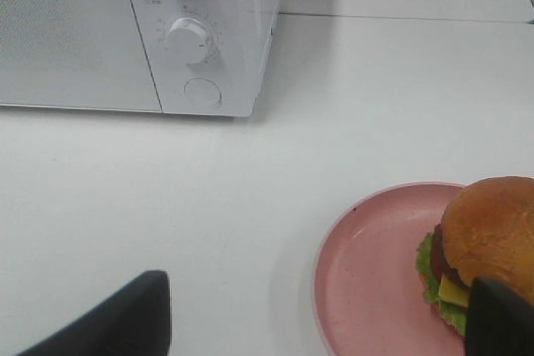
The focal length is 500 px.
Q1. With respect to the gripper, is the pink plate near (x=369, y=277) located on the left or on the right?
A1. right

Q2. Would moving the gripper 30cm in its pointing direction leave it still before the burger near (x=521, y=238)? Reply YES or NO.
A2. NO

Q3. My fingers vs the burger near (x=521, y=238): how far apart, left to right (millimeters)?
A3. 124mm to the right

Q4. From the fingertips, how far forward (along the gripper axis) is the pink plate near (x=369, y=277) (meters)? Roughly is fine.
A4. 0.24m

